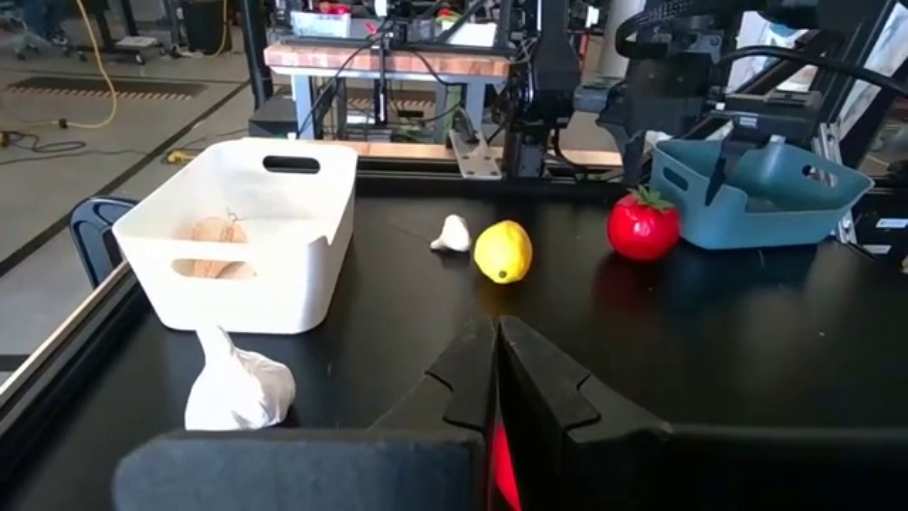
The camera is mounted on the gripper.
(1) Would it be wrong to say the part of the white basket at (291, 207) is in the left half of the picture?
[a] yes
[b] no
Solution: [b] no
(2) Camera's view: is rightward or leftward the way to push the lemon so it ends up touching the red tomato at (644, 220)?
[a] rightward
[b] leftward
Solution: [a] rightward
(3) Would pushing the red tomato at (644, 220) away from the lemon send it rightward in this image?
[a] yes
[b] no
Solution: [a] yes
